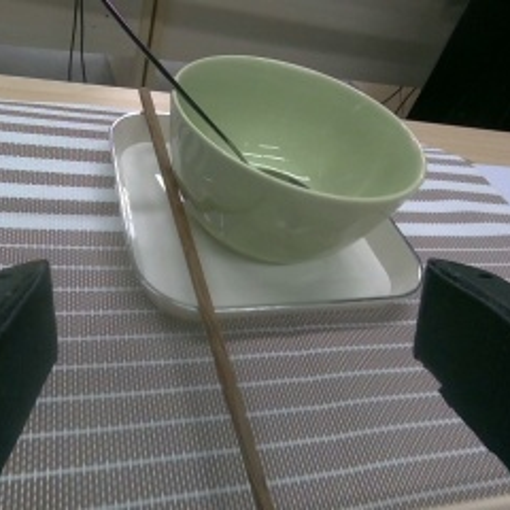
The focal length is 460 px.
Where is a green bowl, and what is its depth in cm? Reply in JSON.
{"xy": [311, 132], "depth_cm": 26.2}
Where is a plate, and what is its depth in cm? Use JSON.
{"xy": [364, 275], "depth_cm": 24.4}
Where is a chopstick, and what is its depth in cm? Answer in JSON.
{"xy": [196, 270], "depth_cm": 20.1}
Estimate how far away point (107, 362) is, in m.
0.18
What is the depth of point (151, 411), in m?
0.17
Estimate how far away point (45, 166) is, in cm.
25.5
